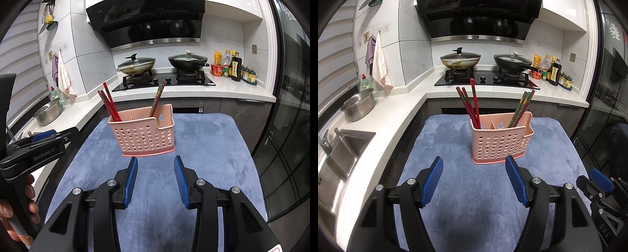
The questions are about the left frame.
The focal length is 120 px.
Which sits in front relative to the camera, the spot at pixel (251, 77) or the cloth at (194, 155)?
the cloth at (194, 155)
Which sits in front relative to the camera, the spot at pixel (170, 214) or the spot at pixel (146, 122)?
the spot at pixel (170, 214)
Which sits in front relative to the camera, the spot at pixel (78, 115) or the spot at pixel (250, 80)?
the spot at pixel (78, 115)
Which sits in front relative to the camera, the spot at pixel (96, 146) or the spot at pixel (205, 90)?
the spot at pixel (96, 146)
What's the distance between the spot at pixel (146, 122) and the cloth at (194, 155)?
19.1 cm
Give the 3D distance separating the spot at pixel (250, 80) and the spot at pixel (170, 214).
116.1 cm
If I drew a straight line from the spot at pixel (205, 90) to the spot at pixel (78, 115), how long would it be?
78.7 cm
